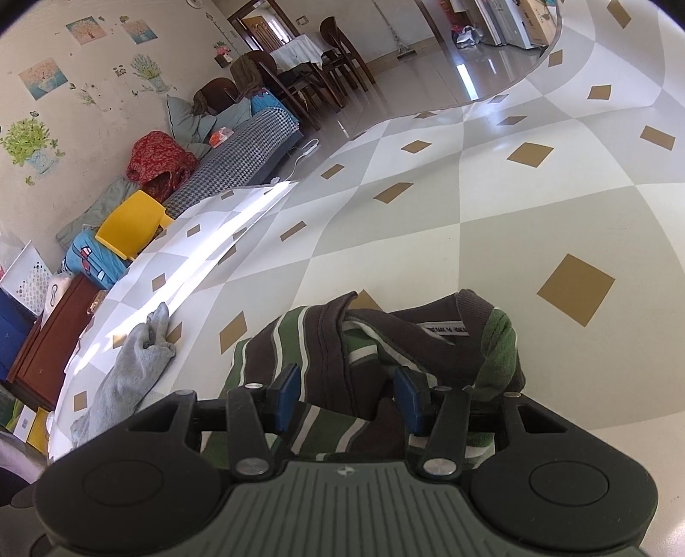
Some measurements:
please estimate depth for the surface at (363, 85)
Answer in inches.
97.5in.
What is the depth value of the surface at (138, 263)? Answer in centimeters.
80.0cm or so.
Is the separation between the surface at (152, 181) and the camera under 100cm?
no
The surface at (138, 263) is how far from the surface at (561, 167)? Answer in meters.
They're about 0.994m apart.
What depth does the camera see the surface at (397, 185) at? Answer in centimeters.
It's about 37.9cm away.
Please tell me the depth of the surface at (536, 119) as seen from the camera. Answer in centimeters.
About 35.7cm from the camera.
